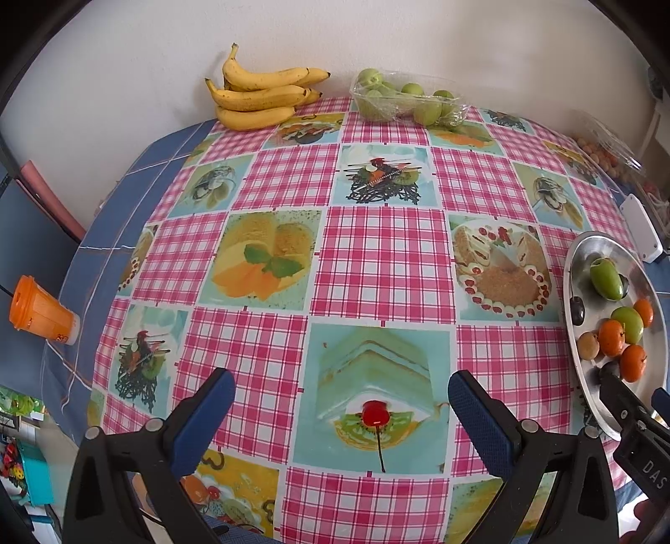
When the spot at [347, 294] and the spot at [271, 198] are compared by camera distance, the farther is the spot at [271, 198].
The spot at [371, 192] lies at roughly 27 cm from the camera.
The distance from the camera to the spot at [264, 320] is 22 cm.
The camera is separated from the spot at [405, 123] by 32 cm.
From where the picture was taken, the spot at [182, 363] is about 21 cm away.
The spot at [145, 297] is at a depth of 25 cm.
